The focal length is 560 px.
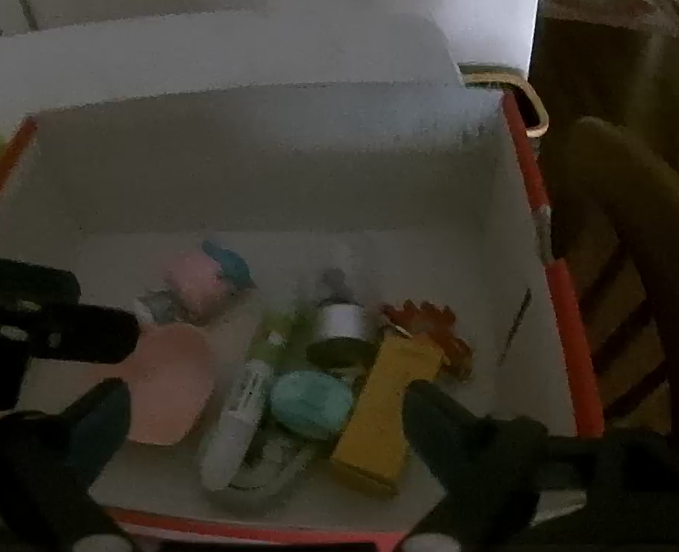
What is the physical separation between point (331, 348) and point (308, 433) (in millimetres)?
45

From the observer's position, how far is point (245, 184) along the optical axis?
12.87 inches

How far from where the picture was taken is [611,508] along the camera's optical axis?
63 millimetres

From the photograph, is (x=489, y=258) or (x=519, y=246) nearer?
(x=519, y=246)

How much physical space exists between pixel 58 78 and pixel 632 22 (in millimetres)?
2410

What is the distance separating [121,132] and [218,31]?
0.978ft

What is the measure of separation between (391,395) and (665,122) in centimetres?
186.9

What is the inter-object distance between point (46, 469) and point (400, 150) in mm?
264

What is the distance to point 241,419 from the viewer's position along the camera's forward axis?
24.7 cm

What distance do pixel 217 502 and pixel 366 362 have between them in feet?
0.330

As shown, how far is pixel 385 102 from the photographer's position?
281 mm

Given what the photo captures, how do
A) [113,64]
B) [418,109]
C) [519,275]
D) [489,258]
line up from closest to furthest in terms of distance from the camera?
[519,275] < [418,109] < [489,258] < [113,64]

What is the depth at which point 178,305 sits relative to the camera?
303 mm

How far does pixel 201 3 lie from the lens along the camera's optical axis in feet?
3.918

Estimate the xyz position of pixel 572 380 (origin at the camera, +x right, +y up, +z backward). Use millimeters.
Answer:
(79, -35, -174)

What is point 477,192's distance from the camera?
0.323 m

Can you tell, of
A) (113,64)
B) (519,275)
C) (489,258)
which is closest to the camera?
(519,275)

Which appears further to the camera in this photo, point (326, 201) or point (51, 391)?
point (326, 201)

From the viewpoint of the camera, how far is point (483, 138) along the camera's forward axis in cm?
29.3

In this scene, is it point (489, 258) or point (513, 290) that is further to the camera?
point (489, 258)

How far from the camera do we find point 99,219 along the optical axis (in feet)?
1.145

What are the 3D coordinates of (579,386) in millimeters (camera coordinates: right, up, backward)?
(80, -37, -170)

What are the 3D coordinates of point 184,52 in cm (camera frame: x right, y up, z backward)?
(-15.3, 22.6, -51.5)
